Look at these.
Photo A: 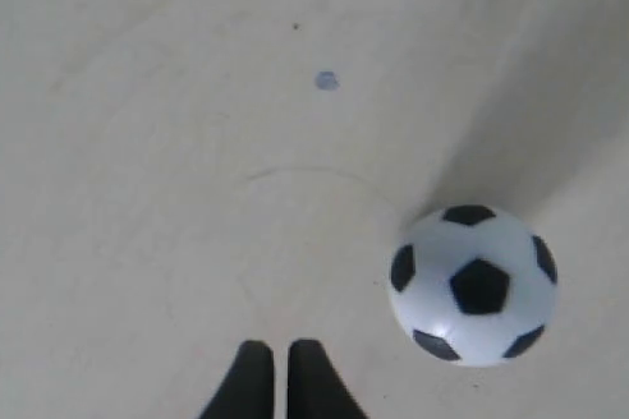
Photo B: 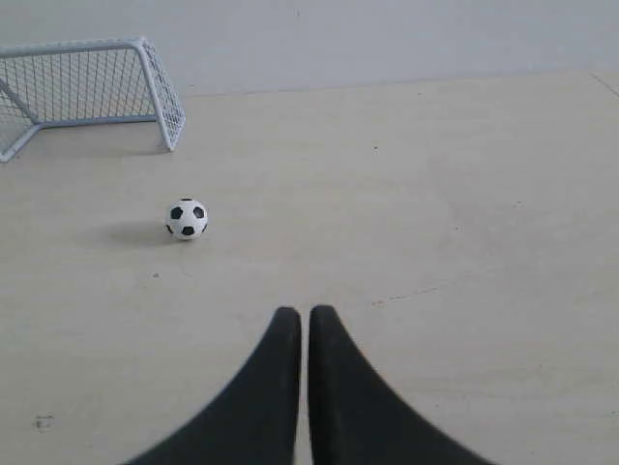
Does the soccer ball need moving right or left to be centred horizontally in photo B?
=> right
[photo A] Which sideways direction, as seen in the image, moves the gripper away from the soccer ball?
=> left
